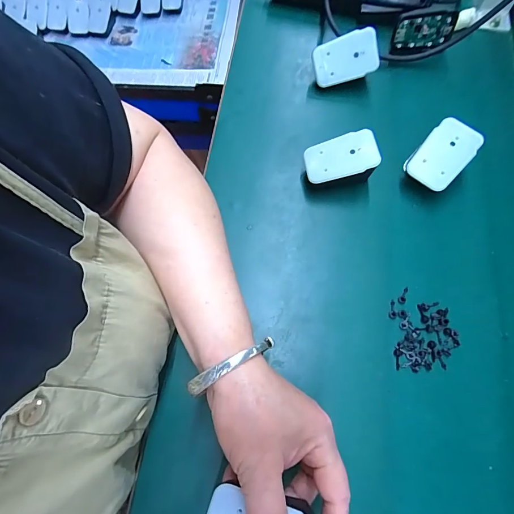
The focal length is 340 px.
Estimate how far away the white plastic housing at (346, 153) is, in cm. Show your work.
Edges: (305, 170), (377, 145)
Physical size ≈ 7.7 cm
Size in pixels = √((377 - 305)² + (170 - 145)²) = 76 px
Depth = focal length × physical size / size in pixels = 340 × 7.7 / 76 = 34.4 cm
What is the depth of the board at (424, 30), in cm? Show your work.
Edges: (391, 35), (454, 27)
Physical size ≈ 7.5 cm
Size in pixels = √((454 - 391)² + (35 - 27)²) = 64 px
Depth = focal length × physical size / size in pixels = 340 × 7.5 / 64 = 39.8 cm
